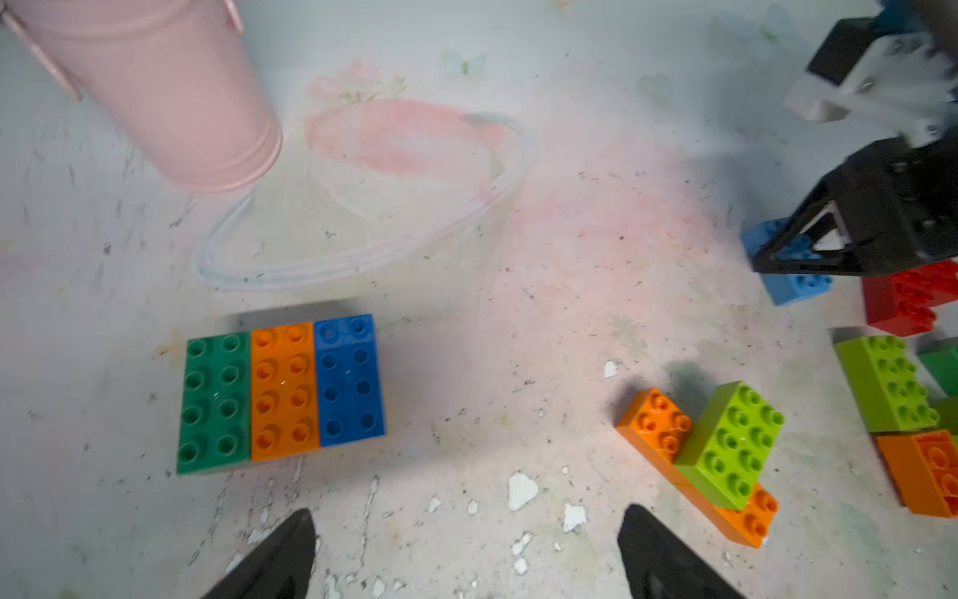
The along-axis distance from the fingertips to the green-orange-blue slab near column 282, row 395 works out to 78 millimetres.
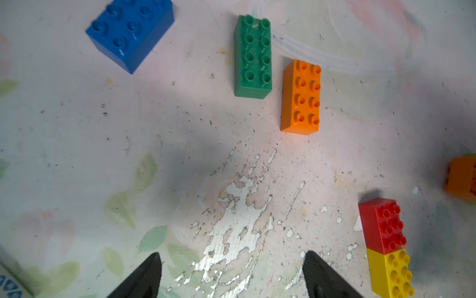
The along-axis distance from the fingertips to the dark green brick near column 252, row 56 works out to 112 millimetres.
